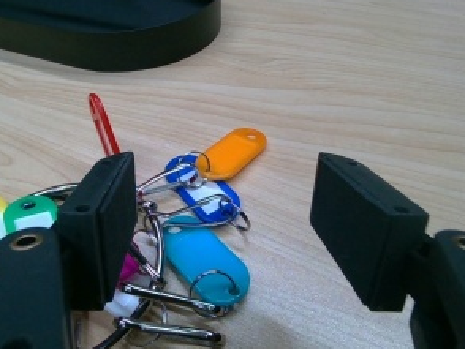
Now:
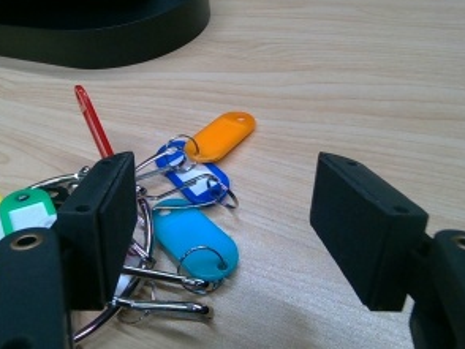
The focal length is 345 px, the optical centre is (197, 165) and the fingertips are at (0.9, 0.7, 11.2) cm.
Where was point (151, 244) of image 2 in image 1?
[162, 264]
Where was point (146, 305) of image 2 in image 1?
[156, 329]
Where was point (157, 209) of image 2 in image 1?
[167, 226]
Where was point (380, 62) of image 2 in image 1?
[390, 87]
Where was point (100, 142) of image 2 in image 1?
[110, 150]
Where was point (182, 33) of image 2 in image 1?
[194, 42]
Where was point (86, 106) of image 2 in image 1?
[99, 114]
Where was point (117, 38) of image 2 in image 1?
[129, 43]
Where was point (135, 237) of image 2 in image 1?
[145, 255]
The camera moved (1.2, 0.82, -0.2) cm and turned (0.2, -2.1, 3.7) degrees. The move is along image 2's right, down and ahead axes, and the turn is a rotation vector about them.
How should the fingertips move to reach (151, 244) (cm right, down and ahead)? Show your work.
Match in image 1: (162, 264)
Lens distortion: small
Corrected for the turn = (162, 264) rotated by (-0.2, 2.1, -3.7) degrees = (181, 267)
Shift in x = 181 - 151 = 30 px
Pixels from centre = 181 - 197 = -16 px
Depth = (focal length * move right - pixels from centre * move ahead) / shift = (345 * 1.2 - (-16) * (-0.2)) / 30 = (414 - 3.2) / 30 = 410.8 / 30 = 13.7 cm
Right of the camera = (x - centre x) * depth / focal length = (151 - 197) * 13.7 / 345 = -1.8 cm
Down from the camera = (y - centre y) * depth / focal length = (244 - 165) * 13.7 / 345 = 3.1 cm
Offset = (right, down, depth) - fingertips = (-1.8, 3.1, 13.7) - (0.9, 0.7, 11.2) = (-2.7, 2.4, 2.5) cm
Between the fingers? no
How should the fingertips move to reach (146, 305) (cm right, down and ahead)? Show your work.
Match in image 1: (156, 329)
Lens distortion: small
Corrected for the turn = (156, 329) rotated by (-0.2, 2.1, -3.7) degrees = (179, 332)
Shift in x = 179 - 146 = 33 px
Pixels from centre = 179 - 197 = -18 px
Depth = (focal length * move right - pixels from centre * move ahead) / shift = (345 * 1.2 - (-18) * (-0.2)) / 33 = (414 - 3.6) / 33 = 410.4 / 33 = 12.4 cm
Right of the camera = (x - centre x) * depth / focal length = (146 - 197) * 12.4 / 345 = -1.8 cm
Down from the camera = (y - centre y) * depth / focal length = (305 - 165) * 12.4 / 345 = 5.0 cm
Offset = (right, down, depth) - fingertips = (-1.8, 5.0, 12.4) - (0.9, 0.7, 11.2) = (-2.7, 4.3, 1.2) cm
Between the fingers? no
